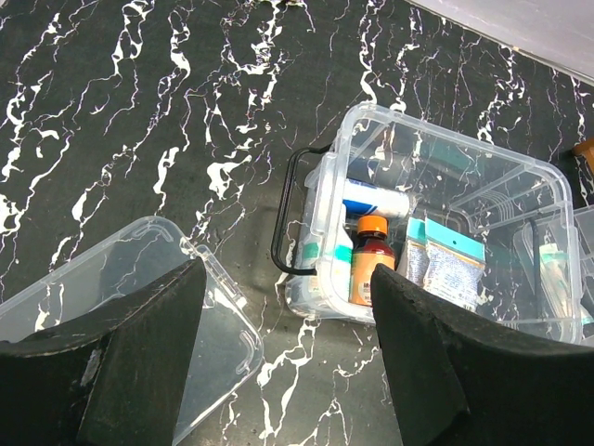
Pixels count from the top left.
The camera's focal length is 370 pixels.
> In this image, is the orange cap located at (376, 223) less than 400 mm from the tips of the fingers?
Yes
